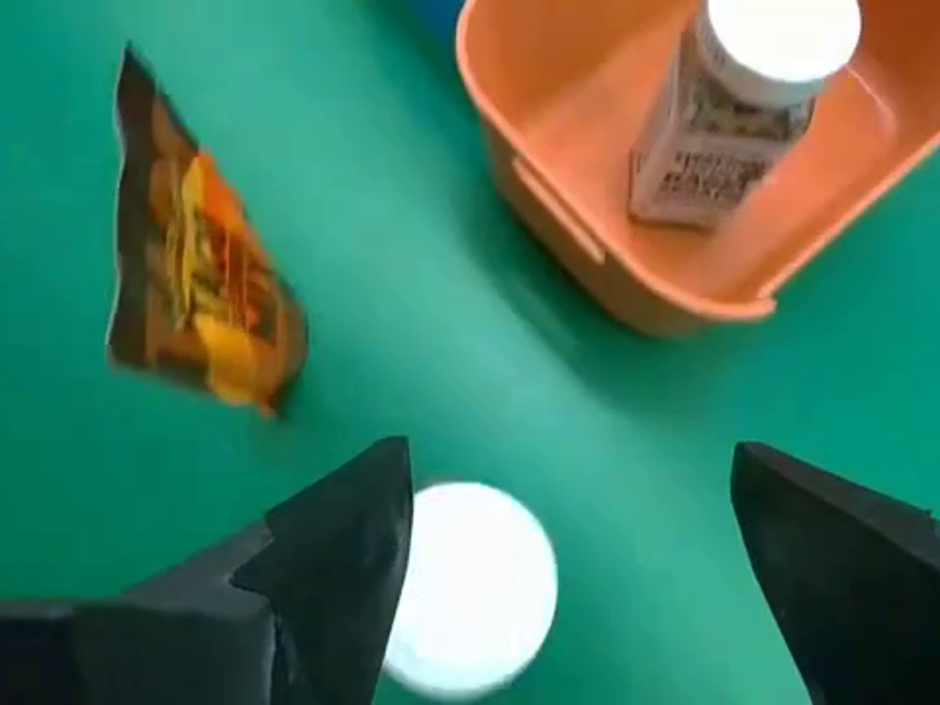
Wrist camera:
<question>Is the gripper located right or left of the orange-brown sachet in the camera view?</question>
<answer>right</answer>
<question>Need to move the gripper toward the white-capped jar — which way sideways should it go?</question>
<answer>right</answer>
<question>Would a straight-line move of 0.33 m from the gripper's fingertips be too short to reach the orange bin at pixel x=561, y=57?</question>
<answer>no</answer>
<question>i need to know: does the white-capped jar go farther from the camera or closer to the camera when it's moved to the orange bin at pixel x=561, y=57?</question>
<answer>farther</answer>
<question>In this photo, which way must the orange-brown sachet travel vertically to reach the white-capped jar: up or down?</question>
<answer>up</answer>
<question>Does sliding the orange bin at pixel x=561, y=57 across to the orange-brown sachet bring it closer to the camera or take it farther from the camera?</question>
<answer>closer</answer>
